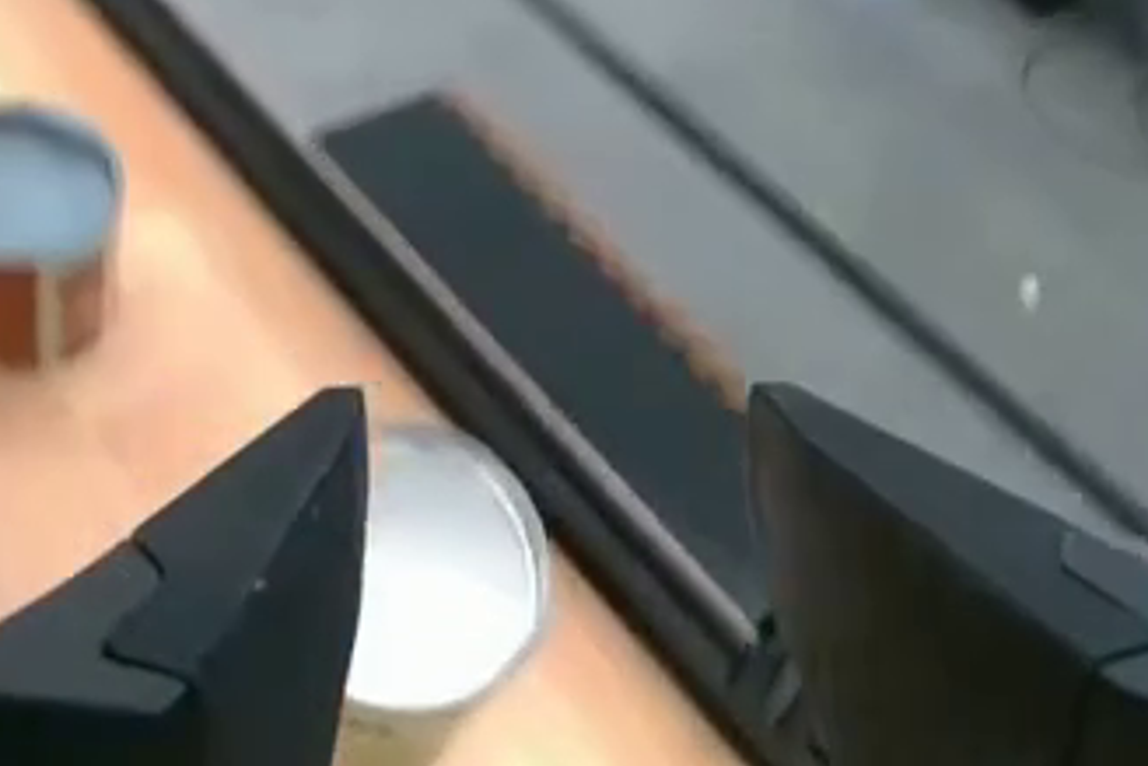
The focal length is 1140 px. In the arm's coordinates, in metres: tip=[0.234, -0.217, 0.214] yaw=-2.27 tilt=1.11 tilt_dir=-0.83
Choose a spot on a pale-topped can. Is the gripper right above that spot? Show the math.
Pale-topped can: at (414, 589)
Spot straight below the gripper: below the picture
Offset right in the picture ~ 0.016 m
Offset up in the picture ~ 0.053 m
Picture right, in the arm's axes = (cos(yaw), sin(yaw)) = (cos(-2.27), sin(-2.27)) = (-0.644, -0.765)
Picture up, in the arm's axes = (-sin(yaw), cos(yaw)) = (0.765, -0.644)
Move = offset right * picture right + offset up * picture up = 0.016 * (-0.644, -0.765) + 0.053 * (0.765, -0.644) = (0.030, -0.046) m
New position = tip + move = (0.234, -0.217) + (0.030, -0.046) = (0.264, -0.263) m
Distance to move = sqrt(0.030**2 + (-0.046)**2) = 0.055 m
Lined up (within 0.02 m)? 0.055 >= 0.02, so no
